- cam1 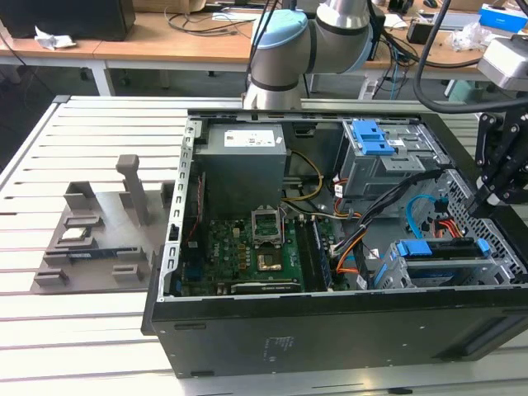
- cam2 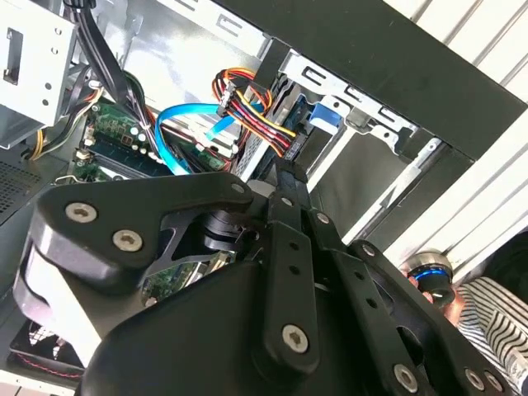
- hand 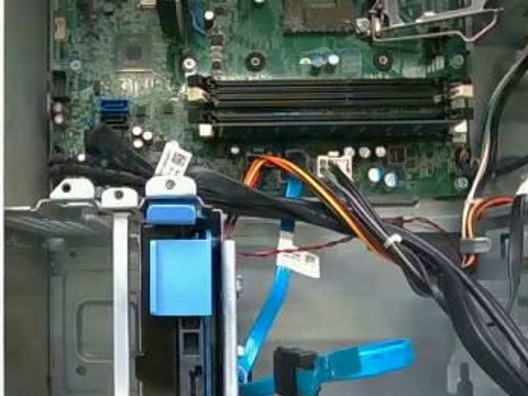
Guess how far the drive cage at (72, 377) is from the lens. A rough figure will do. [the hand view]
approx. 340 millimetres
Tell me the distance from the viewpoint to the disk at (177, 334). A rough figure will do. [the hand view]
approx. 206 millimetres
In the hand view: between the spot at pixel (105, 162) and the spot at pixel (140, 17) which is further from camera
the spot at pixel (140, 17)
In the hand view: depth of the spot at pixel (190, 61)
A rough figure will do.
approx. 357 millimetres
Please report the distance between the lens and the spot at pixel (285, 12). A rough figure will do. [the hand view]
approx. 367 millimetres
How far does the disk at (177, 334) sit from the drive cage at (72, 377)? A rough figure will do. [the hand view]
approx. 169 millimetres
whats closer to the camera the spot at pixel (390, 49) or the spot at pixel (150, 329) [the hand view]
the spot at pixel (150, 329)
